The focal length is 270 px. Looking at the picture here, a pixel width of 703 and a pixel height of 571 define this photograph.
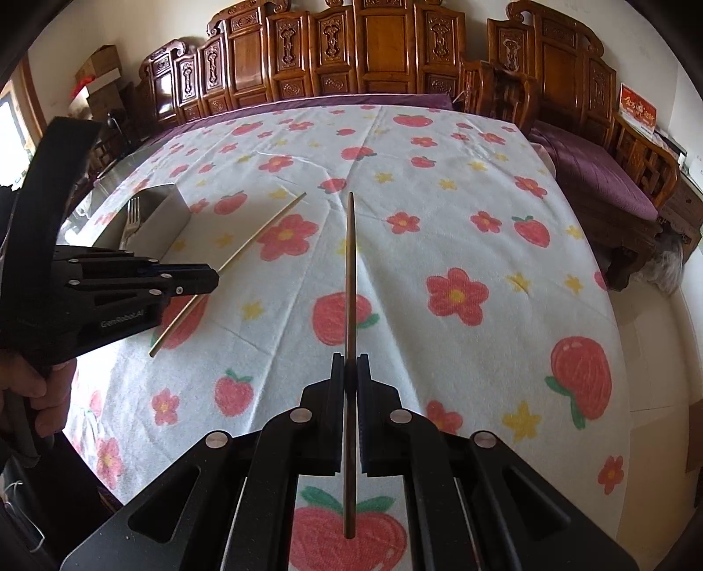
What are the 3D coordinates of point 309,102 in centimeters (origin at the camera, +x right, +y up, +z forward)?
(-17.3, 84.2, 94.3)

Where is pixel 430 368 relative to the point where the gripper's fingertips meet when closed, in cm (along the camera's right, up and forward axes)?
(5.7, -1.5, 5.5)

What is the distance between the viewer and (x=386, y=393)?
0.10 meters

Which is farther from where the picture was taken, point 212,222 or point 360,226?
point 212,222

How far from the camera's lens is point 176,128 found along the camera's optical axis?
3.843 feet

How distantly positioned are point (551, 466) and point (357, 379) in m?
0.17

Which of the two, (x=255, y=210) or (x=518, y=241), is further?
(x=255, y=210)

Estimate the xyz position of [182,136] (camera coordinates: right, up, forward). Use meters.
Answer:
(-0.533, 0.509, 0.628)

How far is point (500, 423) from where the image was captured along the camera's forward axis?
15.4 centimetres

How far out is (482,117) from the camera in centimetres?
47.0

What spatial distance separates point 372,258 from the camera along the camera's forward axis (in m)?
0.25

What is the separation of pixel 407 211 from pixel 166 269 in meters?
0.24

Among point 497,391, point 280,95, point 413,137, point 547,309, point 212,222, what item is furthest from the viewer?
point 280,95

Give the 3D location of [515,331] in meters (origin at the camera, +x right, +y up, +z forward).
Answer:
(0.135, -0.029, 0.191)

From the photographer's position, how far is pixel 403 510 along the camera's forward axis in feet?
0.43

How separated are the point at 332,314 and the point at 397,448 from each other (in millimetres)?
153

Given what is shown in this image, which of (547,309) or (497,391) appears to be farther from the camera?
(547,309)

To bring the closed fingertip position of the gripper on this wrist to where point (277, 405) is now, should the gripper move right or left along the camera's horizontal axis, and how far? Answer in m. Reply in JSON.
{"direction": "left", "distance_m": 0.053}

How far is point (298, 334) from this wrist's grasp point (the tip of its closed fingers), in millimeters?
91

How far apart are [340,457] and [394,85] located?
4.321ft

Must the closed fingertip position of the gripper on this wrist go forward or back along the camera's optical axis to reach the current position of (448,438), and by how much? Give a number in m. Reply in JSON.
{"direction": "back", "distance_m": 0.057}

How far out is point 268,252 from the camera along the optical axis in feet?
0.87

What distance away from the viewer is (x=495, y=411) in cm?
15.9

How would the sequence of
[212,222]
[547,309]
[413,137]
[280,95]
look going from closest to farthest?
1. [547,309]
2. [212,222]
3. [413,137]
4. [280,95]

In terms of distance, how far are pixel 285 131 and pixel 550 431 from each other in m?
0.61

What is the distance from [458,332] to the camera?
19.7cm

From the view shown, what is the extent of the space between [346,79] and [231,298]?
4.021 feet
